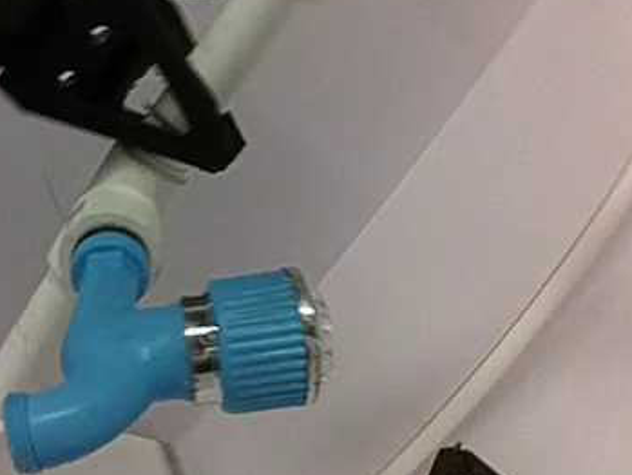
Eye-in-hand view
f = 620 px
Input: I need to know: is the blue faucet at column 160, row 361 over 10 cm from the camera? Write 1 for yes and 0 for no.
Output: 1
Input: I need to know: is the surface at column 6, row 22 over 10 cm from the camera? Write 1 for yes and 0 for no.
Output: 1
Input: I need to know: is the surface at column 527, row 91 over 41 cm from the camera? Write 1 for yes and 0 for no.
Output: 1
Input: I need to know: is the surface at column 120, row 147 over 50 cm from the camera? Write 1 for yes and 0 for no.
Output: 0
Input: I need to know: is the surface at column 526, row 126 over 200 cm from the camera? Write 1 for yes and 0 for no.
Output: 0
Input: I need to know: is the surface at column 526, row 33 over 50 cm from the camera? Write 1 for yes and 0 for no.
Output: 1
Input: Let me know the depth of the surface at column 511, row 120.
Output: 76.4 cm, roughly.
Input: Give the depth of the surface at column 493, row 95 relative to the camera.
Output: 79.8 cm.
